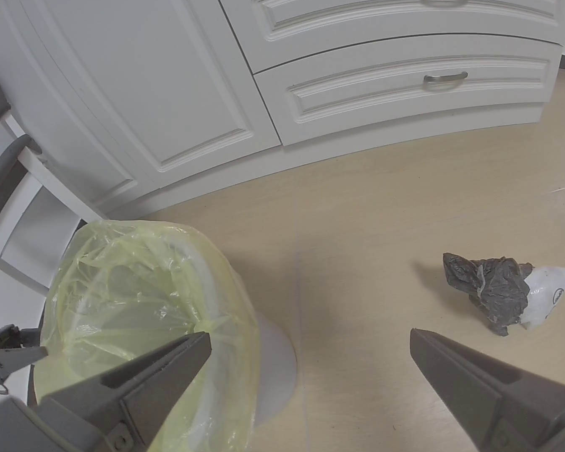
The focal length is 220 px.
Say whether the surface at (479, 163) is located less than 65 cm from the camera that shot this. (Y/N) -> Y
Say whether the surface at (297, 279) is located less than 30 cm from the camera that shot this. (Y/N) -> N
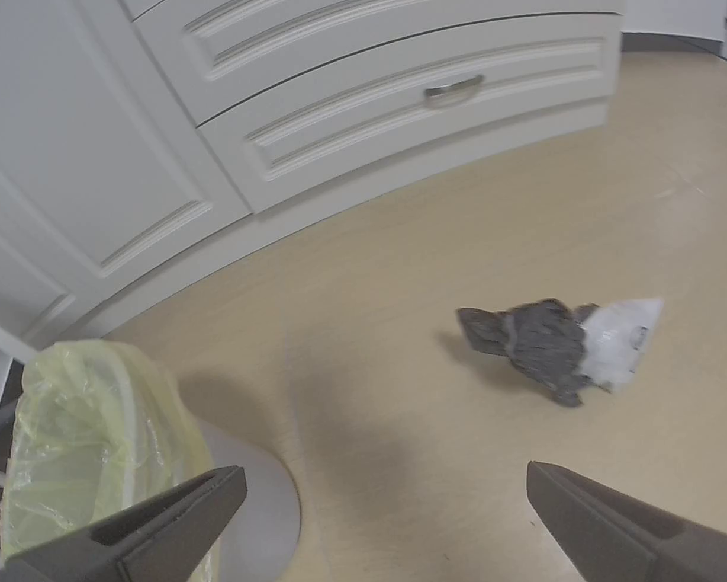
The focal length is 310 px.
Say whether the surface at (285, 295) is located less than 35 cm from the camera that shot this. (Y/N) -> N
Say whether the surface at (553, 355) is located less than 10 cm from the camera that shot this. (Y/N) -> N
